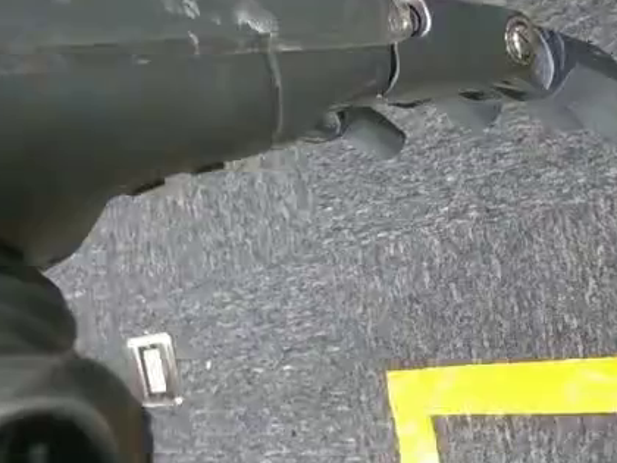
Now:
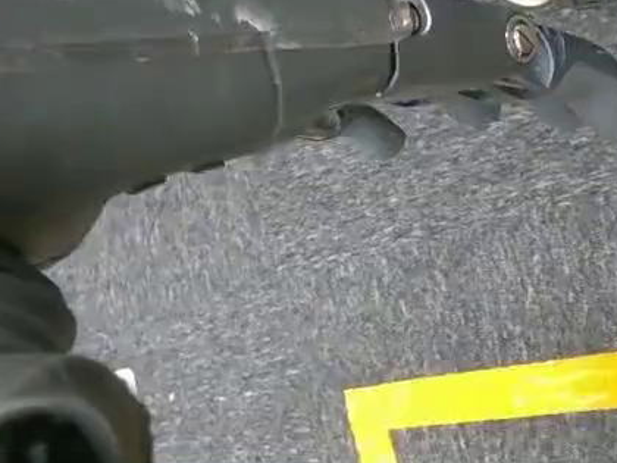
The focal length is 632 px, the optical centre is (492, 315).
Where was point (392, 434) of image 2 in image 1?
[434, 420]
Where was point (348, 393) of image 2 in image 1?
[391, 375]
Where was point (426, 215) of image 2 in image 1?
[484, 197]
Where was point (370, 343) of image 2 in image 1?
[417, 325]
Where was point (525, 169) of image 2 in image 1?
[594, 155]
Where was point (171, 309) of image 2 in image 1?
[211, 276]
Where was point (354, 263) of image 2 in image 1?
[405, 242]
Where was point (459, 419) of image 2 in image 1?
[505, 410]
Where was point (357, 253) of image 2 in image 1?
[409, 232]
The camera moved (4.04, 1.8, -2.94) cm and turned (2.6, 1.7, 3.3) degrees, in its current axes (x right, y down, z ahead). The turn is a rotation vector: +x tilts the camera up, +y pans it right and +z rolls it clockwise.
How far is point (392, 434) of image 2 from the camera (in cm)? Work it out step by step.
In image 1: (434, 420)
Lens distortion: small
Corrected for the turn = (434, 420) rotated by (-2.6, -1.7, -3.3) degrees = (422, 454)
Shift in x = 422 − 392 = 30 px
Pixels from centre = 422 − 492 = -70 px
Depth = (focal length × move right − pixels from centre × move ahead) / shift = (632 × 4.04 − (-70) × (-2.94)) / 30 = (2553.28 − 205.8) / 30 = 2347.48 / 30 = 78.2 cm
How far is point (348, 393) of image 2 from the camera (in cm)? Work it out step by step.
In image 1: (391, 375)
Lens distortion: small
Corrected for the turn = (391, 375) rotated by (-2.6, -1.7, -3.3) degrees = (376, 411)
Shift in x = 376 − 348 = 28 px
Pixels from centre = 376 − 492 = -116 px
Depth = (focal length × move right − pixels from centre × move ahead) / shift = (632 × 4.04 − (-116) × (-2.94)) / 28 = (2553.28 − 341.04) / 28 = 2212.24 / 28 = 79.0 cm
